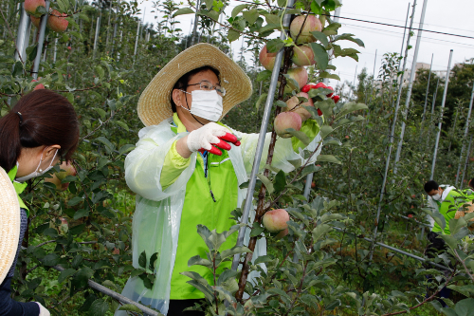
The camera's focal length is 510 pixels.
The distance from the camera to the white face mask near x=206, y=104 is 1.71 metres.
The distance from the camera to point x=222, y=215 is 1.65 metres.
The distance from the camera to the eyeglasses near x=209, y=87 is 1.76 metres.
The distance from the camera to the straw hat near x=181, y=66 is 1.73 metres.
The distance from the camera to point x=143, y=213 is 1.62 metres.
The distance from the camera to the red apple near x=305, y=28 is 1.31 metres.
